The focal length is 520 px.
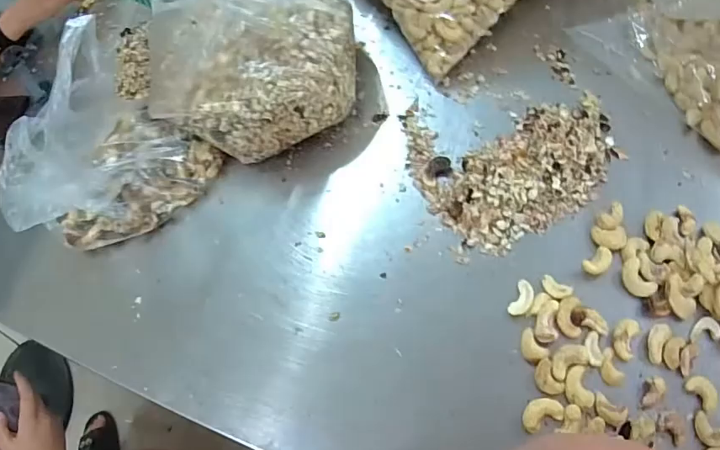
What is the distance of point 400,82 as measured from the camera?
450 mm

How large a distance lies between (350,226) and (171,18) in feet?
0.860

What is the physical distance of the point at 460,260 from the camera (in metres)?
0.364

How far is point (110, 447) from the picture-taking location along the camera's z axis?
1.086m

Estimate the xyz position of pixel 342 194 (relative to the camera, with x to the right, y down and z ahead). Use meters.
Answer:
(-0.013, -0.024, 0.409)

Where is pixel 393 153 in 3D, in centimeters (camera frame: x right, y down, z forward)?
(2.7, -5.8, 41.6)

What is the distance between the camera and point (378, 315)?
1.176ft

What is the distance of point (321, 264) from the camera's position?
0.385 m

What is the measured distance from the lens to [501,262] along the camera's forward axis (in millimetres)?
356

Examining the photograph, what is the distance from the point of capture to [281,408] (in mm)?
345

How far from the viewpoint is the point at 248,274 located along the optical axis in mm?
399

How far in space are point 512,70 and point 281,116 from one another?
0.661 ft

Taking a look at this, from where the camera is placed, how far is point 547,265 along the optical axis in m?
0.344

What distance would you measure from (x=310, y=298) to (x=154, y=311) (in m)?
0.142

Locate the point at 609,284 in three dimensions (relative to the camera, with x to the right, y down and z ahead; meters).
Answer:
(0.176, 0.033, 0.332)

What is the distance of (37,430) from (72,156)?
382mm
